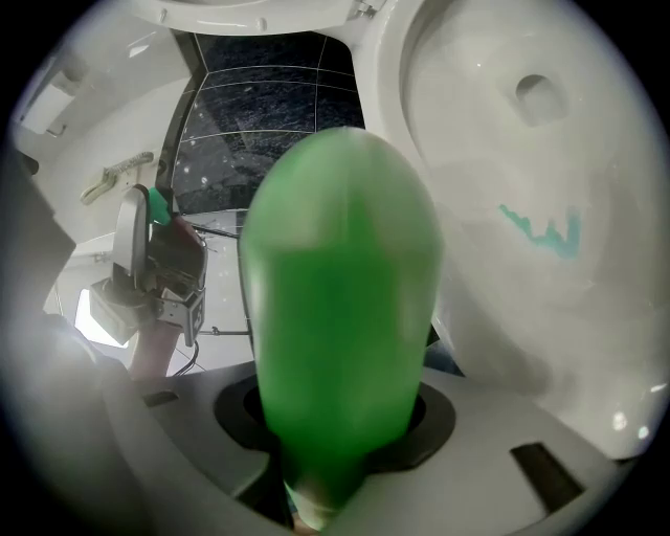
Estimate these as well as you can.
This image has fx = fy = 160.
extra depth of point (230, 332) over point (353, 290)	82.0 cm
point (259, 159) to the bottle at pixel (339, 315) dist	46.6 cm
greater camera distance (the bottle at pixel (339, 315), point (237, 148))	point (237, 148)
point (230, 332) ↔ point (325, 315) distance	112.6 cm
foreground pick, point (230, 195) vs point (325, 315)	point (325, 315)
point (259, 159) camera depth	33.5 cm
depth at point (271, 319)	5.3 cm
